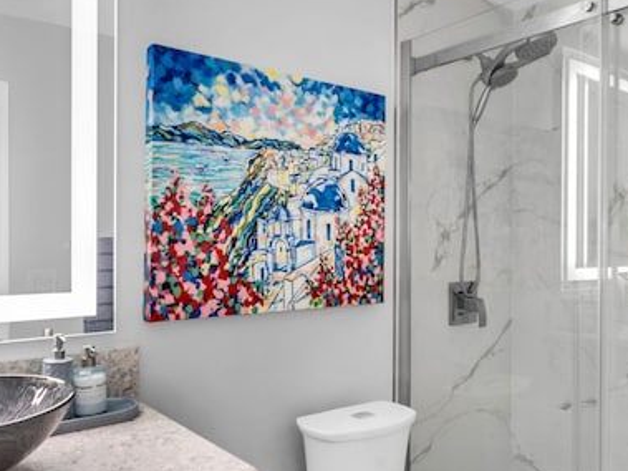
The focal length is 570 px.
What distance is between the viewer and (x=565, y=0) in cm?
181

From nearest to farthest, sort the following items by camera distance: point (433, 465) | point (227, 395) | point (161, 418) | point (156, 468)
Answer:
point (156, 468)
point (161, 418)
point (227, 395)
point (433, 465)

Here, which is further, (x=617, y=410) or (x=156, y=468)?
(x=617, y=410)

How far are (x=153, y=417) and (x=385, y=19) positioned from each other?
5.45 ft

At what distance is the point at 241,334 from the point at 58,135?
790 millimetres

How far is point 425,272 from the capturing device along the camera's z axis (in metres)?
2.19

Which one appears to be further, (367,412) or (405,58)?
(405,58)

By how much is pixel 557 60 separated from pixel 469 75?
1.04ft

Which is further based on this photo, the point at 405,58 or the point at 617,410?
the point at 405,58

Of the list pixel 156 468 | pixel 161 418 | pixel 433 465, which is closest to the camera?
pixel 156 468

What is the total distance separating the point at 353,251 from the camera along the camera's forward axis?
2.06 m

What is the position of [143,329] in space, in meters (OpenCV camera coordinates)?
(-0.48, 0.26, 1.56)

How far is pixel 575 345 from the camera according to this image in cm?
179

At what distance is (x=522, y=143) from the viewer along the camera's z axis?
75.1 inches

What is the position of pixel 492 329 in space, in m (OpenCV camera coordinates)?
(0.63, 0.33, 2.03)

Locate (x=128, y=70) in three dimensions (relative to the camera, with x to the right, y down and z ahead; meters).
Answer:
(-0.51, -0.45, 1.54)

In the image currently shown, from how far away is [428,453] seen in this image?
7.09 ft

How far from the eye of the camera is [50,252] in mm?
1448

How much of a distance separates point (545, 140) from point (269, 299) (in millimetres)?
1009

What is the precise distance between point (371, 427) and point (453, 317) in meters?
0.57

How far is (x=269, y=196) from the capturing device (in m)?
1.82

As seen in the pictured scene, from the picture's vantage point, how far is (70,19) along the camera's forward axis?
1490 mm

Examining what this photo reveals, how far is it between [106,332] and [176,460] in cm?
53
